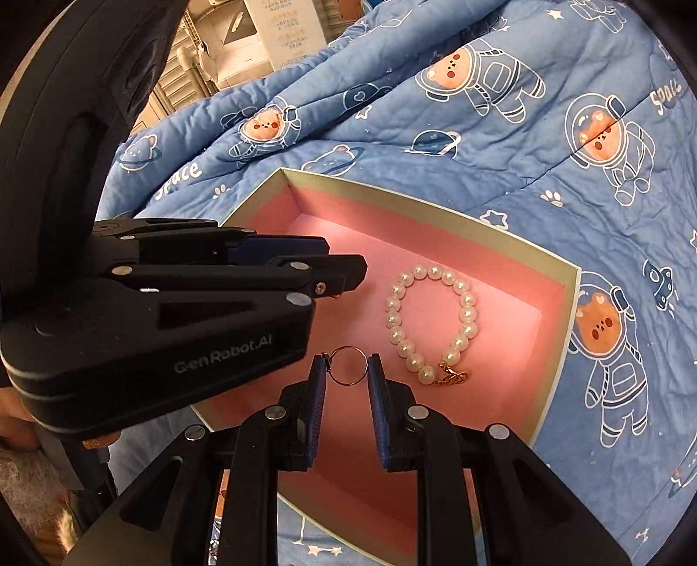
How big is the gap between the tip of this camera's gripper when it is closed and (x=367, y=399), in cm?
2.2

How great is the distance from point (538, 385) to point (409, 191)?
6.51 inches

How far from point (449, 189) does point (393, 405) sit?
0.173 metres

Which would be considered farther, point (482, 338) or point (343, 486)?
point (482, 338)

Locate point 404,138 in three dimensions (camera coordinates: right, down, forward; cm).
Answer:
(5.4, -15.0, 22.3)

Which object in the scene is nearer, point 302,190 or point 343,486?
point 343,486

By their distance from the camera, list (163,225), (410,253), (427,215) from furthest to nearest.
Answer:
(410,253) → (427,215) → (163,225)

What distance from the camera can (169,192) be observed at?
0.238 meters

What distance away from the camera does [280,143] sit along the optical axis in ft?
0.797

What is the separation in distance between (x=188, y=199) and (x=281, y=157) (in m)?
0.109

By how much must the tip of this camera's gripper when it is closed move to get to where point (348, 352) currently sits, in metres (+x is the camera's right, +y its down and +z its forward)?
(-0.001, -0.004, 0.019)

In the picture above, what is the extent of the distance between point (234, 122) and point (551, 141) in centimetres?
32.1

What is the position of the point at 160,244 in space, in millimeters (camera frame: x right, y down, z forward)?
(-78, -21, 91)

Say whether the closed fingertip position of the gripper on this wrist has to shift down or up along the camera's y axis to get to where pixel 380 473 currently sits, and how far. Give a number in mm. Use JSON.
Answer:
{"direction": "down", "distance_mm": 54}

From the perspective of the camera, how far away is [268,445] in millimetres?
64

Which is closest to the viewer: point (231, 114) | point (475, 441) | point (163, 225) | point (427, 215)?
point (475, 441)

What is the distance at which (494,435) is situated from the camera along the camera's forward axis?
0.206ft

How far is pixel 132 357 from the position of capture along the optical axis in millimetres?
32

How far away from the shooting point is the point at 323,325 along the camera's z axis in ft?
0.521

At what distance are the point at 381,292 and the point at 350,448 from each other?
0.091m

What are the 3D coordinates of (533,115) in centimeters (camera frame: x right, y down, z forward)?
(15.3, -14.8, 14.3)

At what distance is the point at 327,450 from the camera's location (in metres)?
0.124

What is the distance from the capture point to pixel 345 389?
138 millimetres

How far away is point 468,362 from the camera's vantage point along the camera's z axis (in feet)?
0.424

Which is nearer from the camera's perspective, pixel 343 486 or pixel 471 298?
pixel 343 486

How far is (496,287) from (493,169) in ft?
0.406

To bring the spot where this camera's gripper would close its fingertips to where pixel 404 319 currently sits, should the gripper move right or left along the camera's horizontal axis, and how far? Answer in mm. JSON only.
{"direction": "right", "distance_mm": 31}
